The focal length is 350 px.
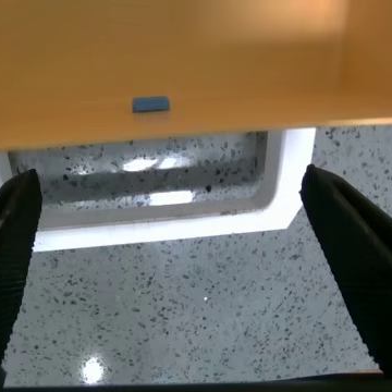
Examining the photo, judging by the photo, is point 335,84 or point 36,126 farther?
point 335,84

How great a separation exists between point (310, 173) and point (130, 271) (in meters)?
0.126

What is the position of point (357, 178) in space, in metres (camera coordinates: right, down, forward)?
(0.091, -0.010, 0.216)

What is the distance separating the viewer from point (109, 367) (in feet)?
0.758

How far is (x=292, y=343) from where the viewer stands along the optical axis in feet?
0.846

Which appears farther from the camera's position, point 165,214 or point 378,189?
point 378,189

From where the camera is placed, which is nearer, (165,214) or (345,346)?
(165,214)

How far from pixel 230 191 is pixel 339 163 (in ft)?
0.206

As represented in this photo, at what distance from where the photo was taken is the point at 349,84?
172 mm

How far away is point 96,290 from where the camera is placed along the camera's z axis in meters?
0.205

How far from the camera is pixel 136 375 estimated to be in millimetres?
239

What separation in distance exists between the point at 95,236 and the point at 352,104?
0.116 meters

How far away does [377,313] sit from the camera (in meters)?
0.088

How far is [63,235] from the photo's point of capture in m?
0.149

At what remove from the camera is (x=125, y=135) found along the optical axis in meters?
0.110

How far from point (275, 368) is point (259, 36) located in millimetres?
222

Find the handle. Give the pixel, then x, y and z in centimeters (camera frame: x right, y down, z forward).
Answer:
[151, 222], at (-2.1, 1.2, 15.7)

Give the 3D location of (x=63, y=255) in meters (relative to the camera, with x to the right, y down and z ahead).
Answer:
(-0.075, 0.034, 0.192)
